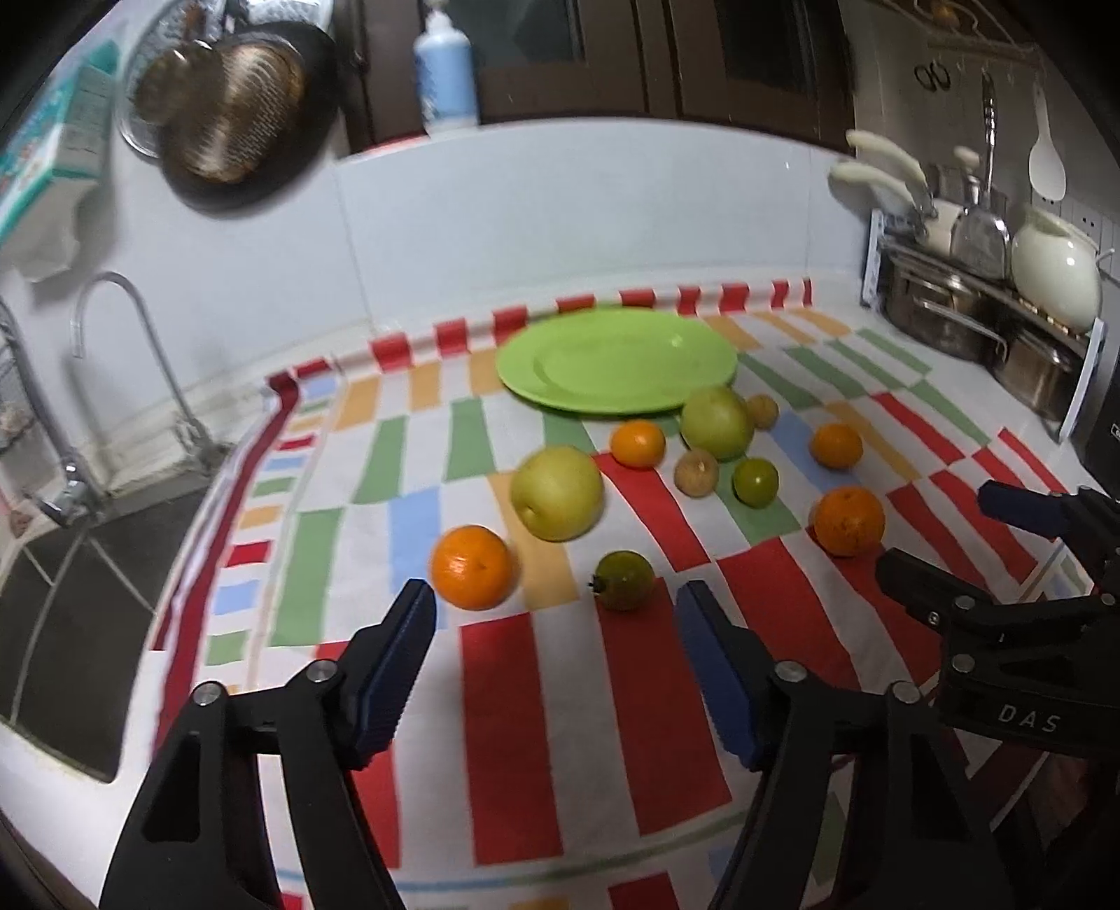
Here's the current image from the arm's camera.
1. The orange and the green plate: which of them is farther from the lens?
the green plate
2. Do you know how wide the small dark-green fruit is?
3.0 cm
